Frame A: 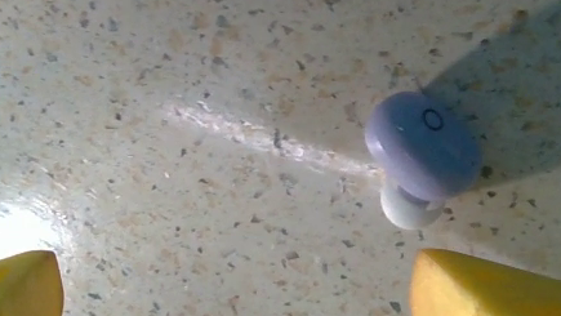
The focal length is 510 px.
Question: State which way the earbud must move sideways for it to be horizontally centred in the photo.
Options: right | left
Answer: left

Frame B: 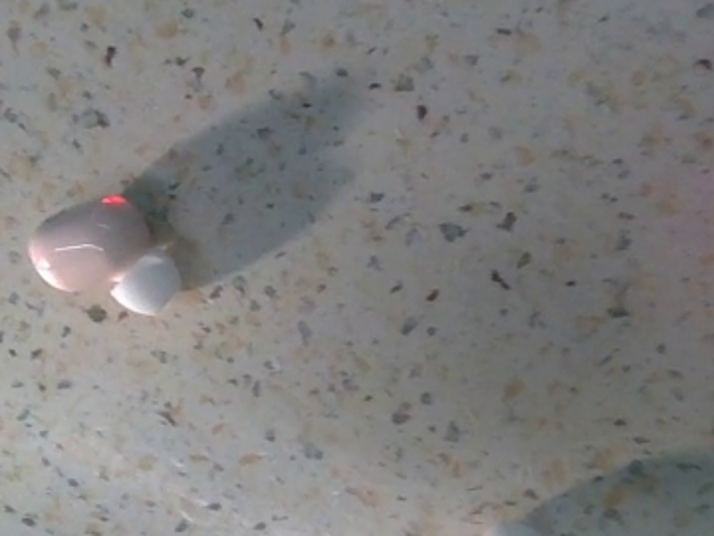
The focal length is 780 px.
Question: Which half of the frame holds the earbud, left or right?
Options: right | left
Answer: left

